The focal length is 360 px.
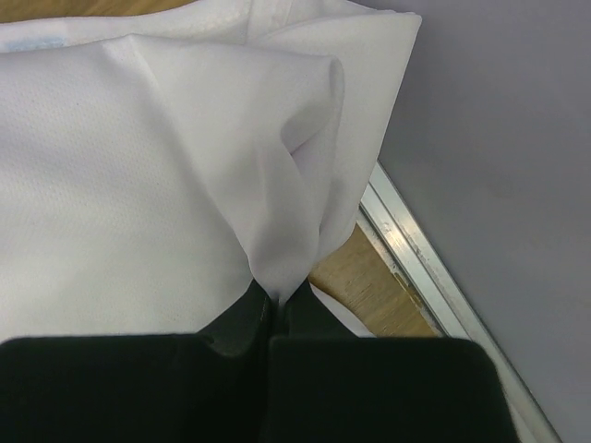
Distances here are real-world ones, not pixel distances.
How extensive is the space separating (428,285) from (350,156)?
0.086 meters

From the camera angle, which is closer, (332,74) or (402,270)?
(332,74)

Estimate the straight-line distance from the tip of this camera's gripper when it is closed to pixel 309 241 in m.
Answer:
0.028

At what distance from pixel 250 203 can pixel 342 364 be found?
10.1 cm

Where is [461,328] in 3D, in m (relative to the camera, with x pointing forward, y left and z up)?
(0.197, -0.089, -0.057)

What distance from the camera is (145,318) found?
14.3 centimetres

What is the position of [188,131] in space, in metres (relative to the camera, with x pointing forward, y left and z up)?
(0.131, 0.040, 0.033)

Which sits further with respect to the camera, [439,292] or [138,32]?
[439,292]

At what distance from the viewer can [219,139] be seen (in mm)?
129

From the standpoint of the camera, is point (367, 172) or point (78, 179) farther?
point (367, 172)

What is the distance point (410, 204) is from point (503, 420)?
16.9cm

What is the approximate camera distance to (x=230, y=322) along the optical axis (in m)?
0.087

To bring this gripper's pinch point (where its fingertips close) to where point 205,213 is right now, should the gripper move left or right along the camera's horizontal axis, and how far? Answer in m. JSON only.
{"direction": "left", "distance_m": 0.029}

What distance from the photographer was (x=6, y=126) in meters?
0.118

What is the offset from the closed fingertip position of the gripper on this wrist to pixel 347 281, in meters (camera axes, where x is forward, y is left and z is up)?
(0.022, -0.029, -0.008)

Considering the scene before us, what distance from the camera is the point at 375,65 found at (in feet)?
0.448

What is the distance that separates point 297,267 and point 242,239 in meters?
0.023

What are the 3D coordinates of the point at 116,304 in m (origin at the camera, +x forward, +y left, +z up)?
(0.140, 0.070, -0.031)

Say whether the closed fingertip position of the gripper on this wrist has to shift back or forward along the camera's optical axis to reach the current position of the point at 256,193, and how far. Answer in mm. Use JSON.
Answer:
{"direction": "back", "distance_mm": 21}

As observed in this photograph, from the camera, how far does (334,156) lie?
141mm

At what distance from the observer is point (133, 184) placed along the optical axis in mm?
130

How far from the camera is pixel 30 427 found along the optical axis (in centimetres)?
2.9

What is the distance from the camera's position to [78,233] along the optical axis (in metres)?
0.130

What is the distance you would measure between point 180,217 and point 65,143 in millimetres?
45

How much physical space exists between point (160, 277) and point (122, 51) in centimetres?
8.2
